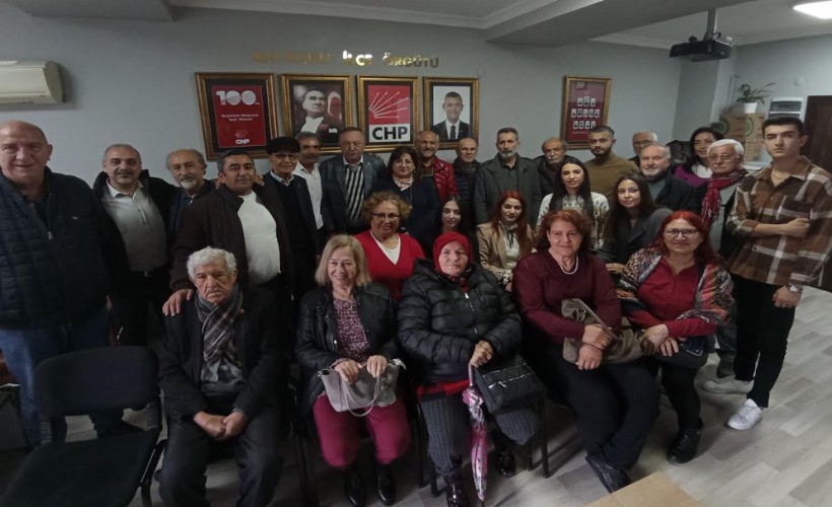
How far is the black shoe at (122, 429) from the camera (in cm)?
220.1
